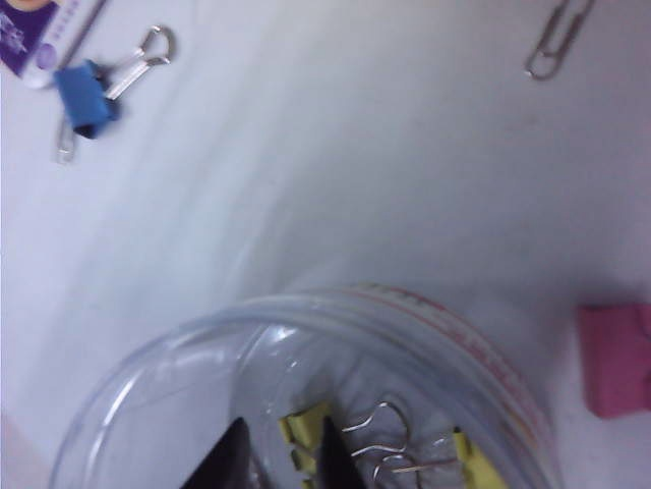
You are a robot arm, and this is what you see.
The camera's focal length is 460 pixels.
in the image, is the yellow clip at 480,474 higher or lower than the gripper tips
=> lower
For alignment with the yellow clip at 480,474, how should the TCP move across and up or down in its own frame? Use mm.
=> right by 48 / down by 34
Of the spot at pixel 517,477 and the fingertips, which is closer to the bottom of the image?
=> the spot at pixel 517,477
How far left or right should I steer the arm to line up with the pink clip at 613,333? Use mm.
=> right by 75
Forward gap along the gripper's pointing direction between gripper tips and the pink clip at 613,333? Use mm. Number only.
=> 22
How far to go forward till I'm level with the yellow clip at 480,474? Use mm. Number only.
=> 11
